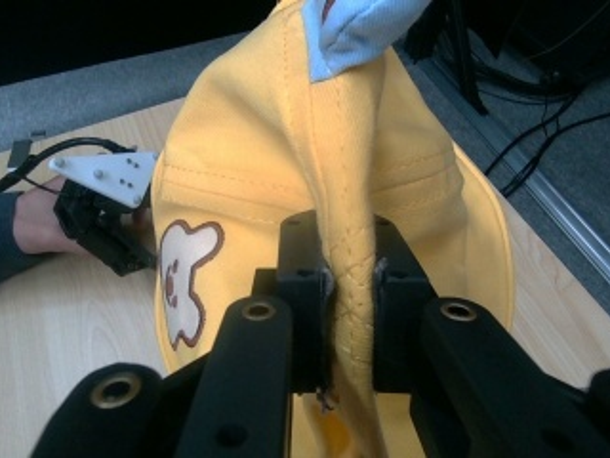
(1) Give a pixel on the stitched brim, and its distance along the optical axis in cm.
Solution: (347,287), 8.4 cm
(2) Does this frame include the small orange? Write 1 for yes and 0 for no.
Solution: 0
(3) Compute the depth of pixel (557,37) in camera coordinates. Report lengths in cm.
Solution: Around 126.1 cm.
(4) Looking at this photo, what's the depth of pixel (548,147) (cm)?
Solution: Around 135.4 cm.
